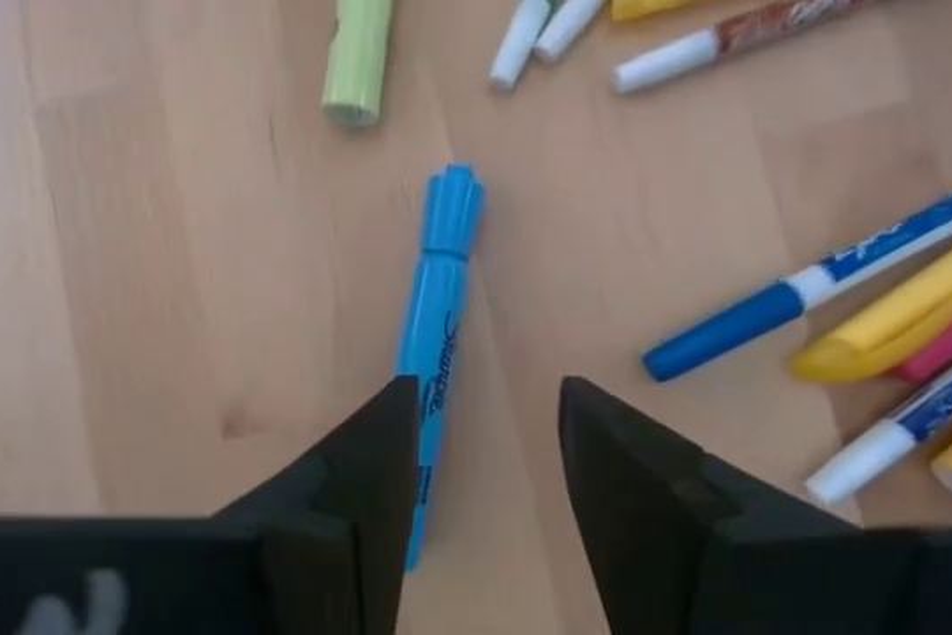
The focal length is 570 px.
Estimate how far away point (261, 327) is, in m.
0.189
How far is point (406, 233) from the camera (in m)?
0.186
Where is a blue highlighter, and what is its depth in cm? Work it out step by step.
Position in the image: (439, 318)
Endpoints: (397, 360), (449, 369)
Apparent span = sqrt((449 - 397)**2 + (369 - 360)**2) = 53 px
True span ~ 1.6 cm
Distance from the camera = focal length * true span / apparent span = 570 * 1.6 / 53 = 17.2 cm
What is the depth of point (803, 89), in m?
0.176
